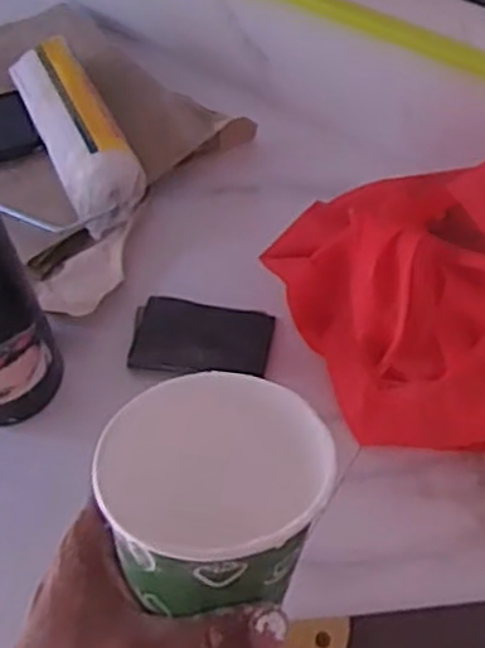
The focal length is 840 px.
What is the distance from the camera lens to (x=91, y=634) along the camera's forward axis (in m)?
0.355

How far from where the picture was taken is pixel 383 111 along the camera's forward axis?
2.584 ft

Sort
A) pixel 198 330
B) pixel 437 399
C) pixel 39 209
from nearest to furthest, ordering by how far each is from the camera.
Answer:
1. pixel 437 399
2. pixel 198 330
3. pixel 39 209

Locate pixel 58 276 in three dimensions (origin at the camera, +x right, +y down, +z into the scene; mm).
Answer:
(-169, -45, 794)

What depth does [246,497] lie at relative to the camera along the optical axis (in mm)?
339

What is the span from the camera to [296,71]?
82.6cm

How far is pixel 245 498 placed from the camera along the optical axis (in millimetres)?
339

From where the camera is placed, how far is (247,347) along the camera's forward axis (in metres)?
0.726

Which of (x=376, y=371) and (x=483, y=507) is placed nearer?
(x=376, y=371)

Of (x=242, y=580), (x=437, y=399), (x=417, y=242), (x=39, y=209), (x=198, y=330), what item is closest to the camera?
(x=242, y=580)

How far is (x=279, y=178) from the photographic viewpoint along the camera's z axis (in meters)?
0.842

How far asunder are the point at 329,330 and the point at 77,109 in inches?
13.10

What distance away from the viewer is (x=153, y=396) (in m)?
0.358

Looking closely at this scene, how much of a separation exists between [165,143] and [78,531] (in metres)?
0.530

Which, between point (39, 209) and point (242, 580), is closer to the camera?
point (242, 580)

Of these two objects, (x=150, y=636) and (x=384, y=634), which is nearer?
(x=150, y=636)

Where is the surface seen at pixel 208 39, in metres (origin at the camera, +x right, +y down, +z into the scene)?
(-0.037, -0.306, 0.882)

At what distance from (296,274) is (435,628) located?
0.269 m

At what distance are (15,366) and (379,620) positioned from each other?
1.043ft

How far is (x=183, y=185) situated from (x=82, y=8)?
12.83 inches

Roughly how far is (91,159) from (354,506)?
379 mm

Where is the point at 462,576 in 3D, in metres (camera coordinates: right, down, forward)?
(0.160, 0.180, 0.635)

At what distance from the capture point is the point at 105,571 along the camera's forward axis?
0.365 m
